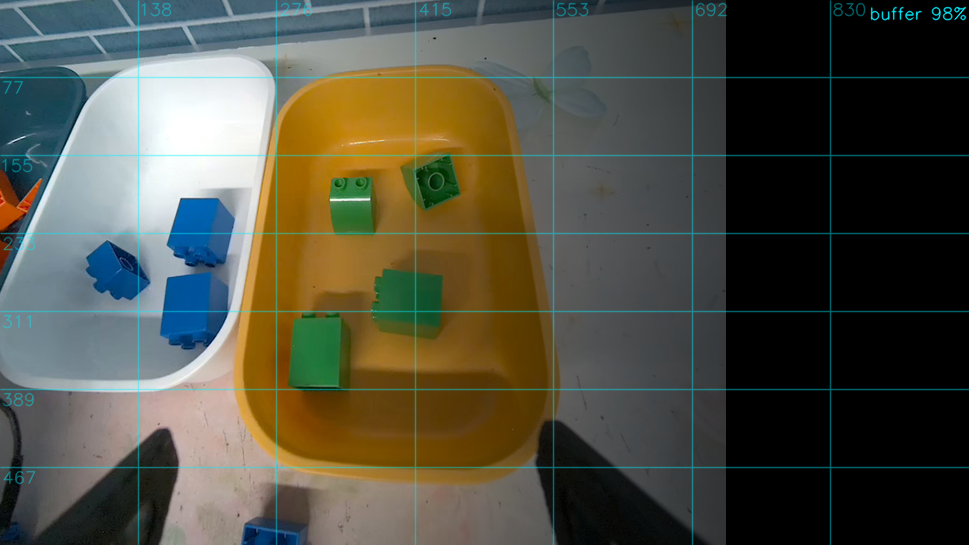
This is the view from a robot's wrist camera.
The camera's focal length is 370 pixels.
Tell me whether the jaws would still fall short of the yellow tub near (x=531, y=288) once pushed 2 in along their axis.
Yep.
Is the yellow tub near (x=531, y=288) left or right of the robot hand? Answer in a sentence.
In this image, the yellow tub near (x=531, y=288) sits on the gripper's right.
